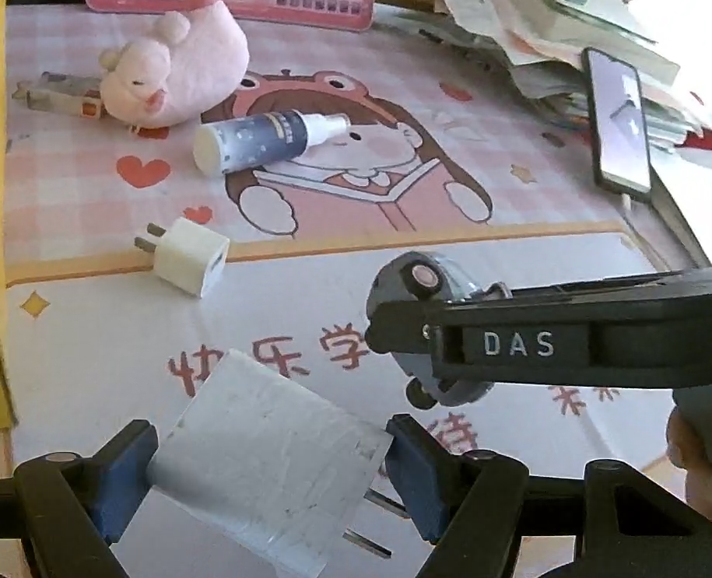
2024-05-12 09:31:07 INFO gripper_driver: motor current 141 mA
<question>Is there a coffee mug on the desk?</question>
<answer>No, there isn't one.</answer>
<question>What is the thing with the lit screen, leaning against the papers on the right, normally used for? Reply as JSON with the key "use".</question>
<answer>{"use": "making calls, sending messages and using apps"}</answer>
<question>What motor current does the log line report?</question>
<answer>141 mA</answer>
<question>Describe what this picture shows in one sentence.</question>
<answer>A gripper holds a white plug over a desk mat with a cartoon girl on it, with a pink soft toy, a small bottle, another plug, a phone and a pile of papers around it.</answer>
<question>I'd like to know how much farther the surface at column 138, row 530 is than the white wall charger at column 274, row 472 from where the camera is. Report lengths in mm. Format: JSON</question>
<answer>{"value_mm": 74}</answer>
